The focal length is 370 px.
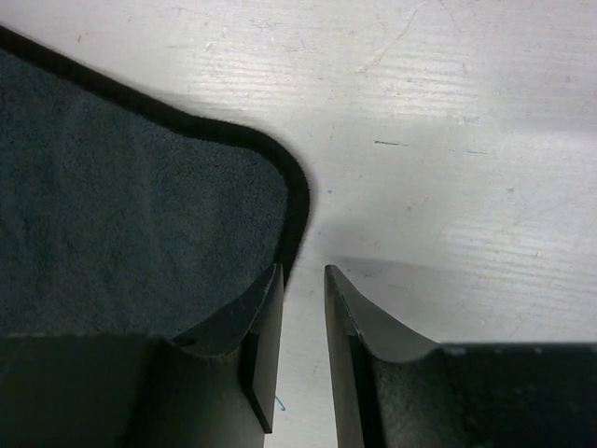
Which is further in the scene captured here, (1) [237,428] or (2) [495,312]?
(2) [495,312]

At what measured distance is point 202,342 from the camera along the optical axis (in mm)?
73

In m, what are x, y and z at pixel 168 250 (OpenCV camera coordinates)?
(-0.073, 0.011, 0.195)

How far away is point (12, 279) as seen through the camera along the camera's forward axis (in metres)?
0.235

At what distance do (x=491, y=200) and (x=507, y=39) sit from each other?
5.9cm

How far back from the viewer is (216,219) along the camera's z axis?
0.182 metres

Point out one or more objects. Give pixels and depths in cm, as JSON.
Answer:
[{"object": "dark towel", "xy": [121, 205], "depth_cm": 19.7}]

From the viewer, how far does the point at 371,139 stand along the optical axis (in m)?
0.153

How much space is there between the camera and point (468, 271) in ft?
0.508

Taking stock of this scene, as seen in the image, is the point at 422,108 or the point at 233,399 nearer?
the point at 233,399

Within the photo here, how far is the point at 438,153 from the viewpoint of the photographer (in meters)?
0.147

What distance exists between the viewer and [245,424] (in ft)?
0.242

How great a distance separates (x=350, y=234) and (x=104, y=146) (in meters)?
0.136

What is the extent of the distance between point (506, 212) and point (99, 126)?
198 millimetres

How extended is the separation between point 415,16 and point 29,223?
23.7cm

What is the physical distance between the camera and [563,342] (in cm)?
14.9

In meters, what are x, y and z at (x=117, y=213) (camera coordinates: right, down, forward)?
(-0.103, -0.009, 0.199)
